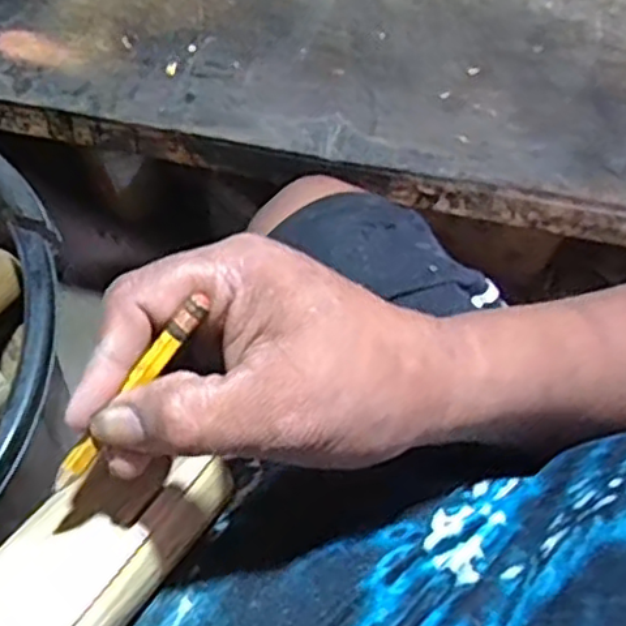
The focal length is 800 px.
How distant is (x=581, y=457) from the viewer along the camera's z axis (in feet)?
1.035

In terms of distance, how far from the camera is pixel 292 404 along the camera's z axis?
0.797 ft

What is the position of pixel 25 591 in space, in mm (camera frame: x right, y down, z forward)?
(-99, 95, 265)

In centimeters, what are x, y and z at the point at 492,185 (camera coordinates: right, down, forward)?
(14.1, -10.5, 68.5)

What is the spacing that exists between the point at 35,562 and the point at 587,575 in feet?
0.586

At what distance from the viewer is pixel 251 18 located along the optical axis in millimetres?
760

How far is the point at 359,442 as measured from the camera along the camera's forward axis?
258 mm

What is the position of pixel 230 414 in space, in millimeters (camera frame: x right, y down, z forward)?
(-26, 30, 238)

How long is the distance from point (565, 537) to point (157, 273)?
0.519ft

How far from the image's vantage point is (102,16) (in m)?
0.747

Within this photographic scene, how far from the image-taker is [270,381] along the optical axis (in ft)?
0.800

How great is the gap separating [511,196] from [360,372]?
0.472 metres

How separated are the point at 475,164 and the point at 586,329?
15.61 inches

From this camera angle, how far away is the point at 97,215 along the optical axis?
1213mm

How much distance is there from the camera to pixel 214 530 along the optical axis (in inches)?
12.72

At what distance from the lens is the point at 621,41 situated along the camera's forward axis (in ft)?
2.568
